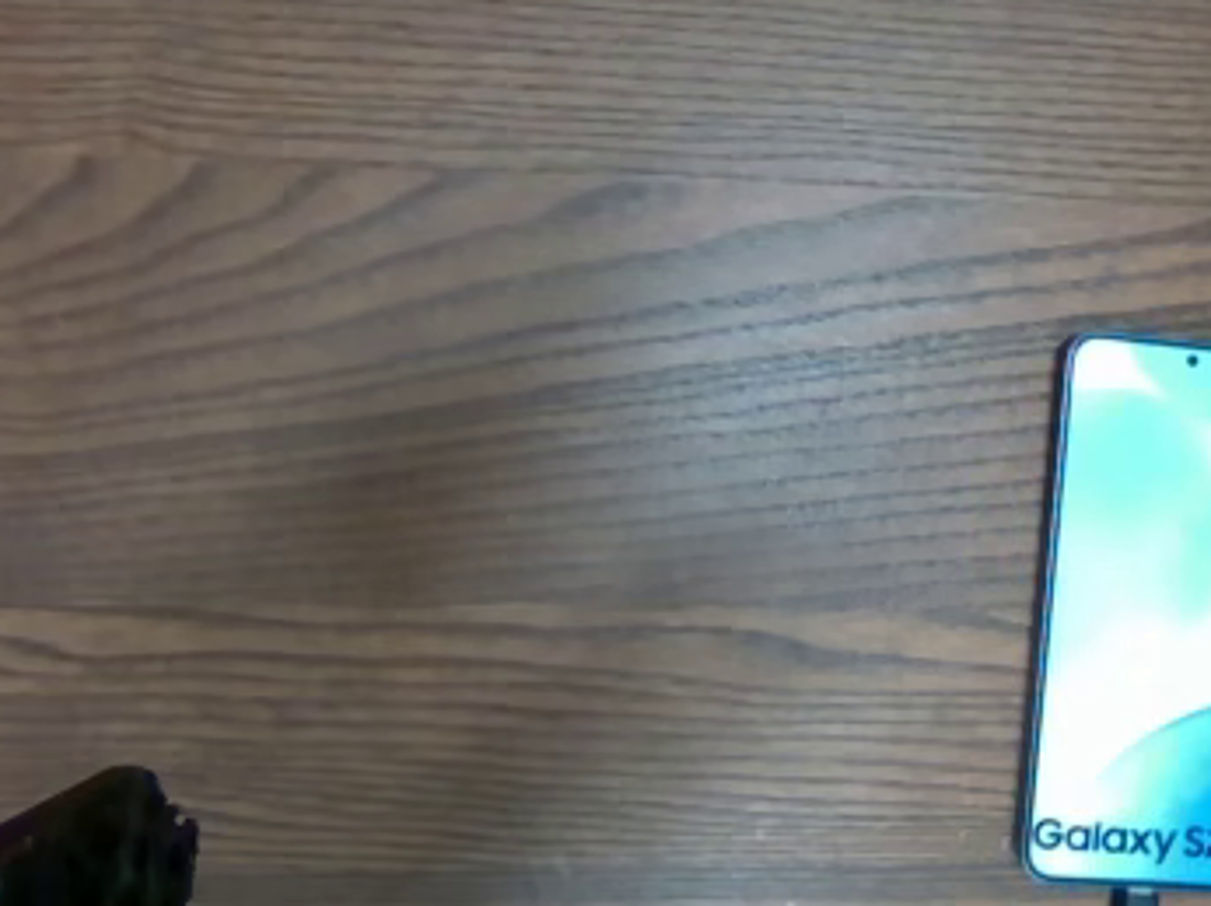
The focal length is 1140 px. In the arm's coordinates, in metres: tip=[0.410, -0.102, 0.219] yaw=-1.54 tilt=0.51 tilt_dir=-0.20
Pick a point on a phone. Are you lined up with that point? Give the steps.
Phone: pixel (1170, 550)
Spot straight below the gripper: (626, 579)
Gap right in the image: about 0.156 m
Gap up in the image: about 0.009 m
Image right, in the arm's axes = (cos(yaw), sin(yaw)) = (cos(-1.54), sin(-1.54)) = (0.031, -1.000)
Image up, in the arm's axes = (-sin(yaw), cos(yaw)) = (1.000, 0.031)
Move = gap right * image right + gap up * image up = 0.156 * (0.031, -1.000) + 0.009 * (1.000, 0.031) = (0.014, -0.156) m
New position = tip + move = (0.410, -0.102) + (0.014, -0.156) = (0.424, -0.258) m
Length of the move = sqrt(0.014^2 + (-0.156)^2) = 0.157 m
Lined up (within 0.02 m)? 0.157 >= 0.02, so no
